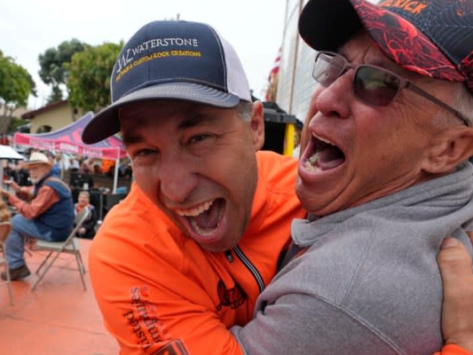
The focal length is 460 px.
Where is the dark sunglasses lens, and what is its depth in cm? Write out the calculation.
Position in the image: (375, 86)
Edge pixels: (354, 79), (398, 92)
Size in the image = sqrt((398 - 354)^2 + (92 - 79)^2) = 46 px
Real size: about 5.2 cm
Depth = focal length * real size / size in the image = 460 * 5.2 / 46 = 52.0 cm
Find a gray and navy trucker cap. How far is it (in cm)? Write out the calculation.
Position in the image: (171, 72)
Edge pixels: (86, 125), (233, 51)
Size in the image = sqrt((233 - 86)^2 + (125 - 51)^2) = 165 px
Real size: about 22.0 cm
Depth = focal length * real size / size in the image = 460 * 22.0 / 165 = 61.3 cm
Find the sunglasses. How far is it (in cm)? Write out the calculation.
Position in the image: (370, 82)
Edge pixels: (315, 64), (468, 121)
Size in the image = sqrt((468 - 315)^2 + (121 - 64)^2) = 163 px
Real size: about 18.8 cm
Depth = focal length * real size / size in the image = 460 * 18.8 / 163 = 53.1 cm
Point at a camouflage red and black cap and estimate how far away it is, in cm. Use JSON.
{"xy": [430, 33], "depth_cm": 50.5}
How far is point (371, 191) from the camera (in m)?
0.544
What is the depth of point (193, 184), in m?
0.606
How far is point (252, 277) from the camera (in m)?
0.654
